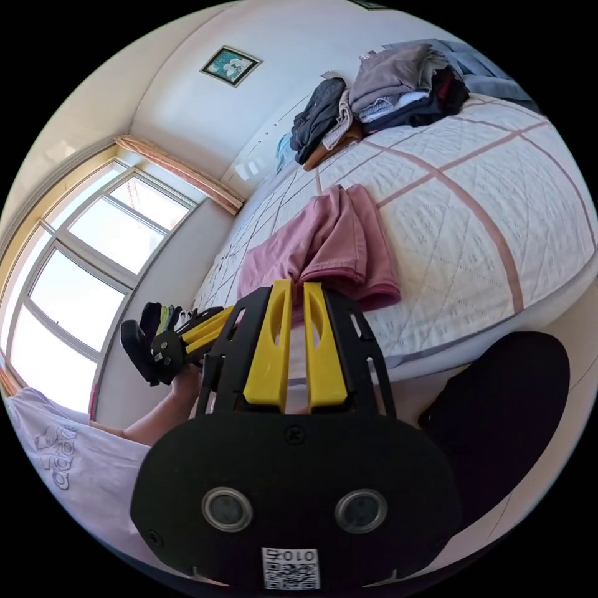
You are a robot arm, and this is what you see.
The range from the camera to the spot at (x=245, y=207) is 186.3 centimeters.
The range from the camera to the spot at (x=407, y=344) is 16.3 centimeters.
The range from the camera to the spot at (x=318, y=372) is 7.0 centimeters.
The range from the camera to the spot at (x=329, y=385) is 6.5 centimeters.
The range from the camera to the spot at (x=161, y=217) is 153.5 centimeters.
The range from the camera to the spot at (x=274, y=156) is 167.8 centimeters.
